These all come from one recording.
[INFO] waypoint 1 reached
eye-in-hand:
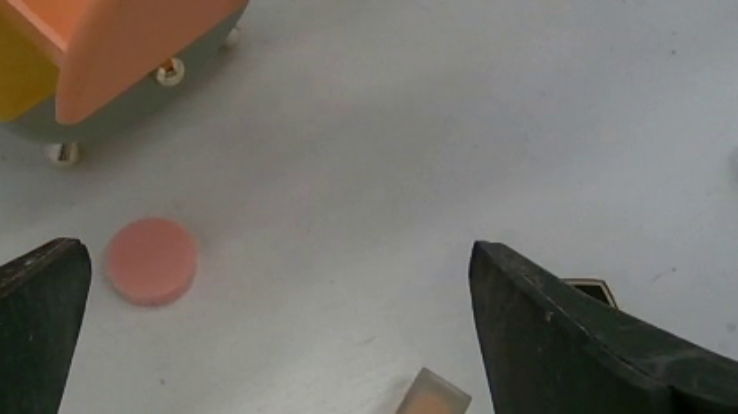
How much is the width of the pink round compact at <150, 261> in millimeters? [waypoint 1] ~57 millimeters
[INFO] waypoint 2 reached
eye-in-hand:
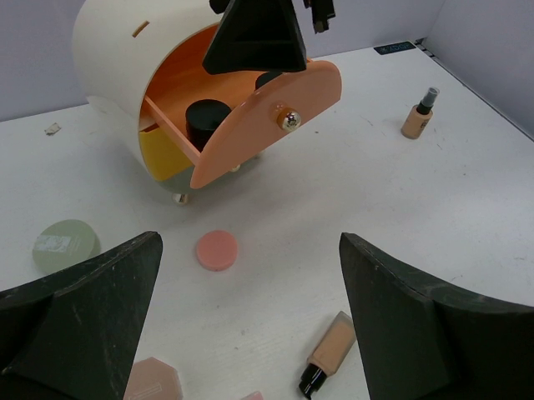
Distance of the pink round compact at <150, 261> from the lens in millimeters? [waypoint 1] ~435 millimeters
